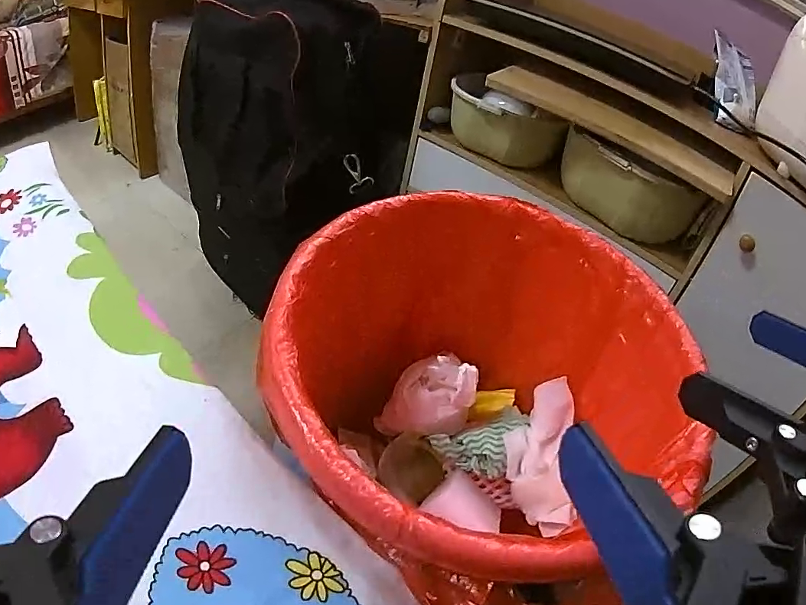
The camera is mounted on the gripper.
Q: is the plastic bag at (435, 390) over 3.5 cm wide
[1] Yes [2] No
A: [1] Yes
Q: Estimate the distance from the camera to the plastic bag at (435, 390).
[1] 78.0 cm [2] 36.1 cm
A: [2] 36.1 cm
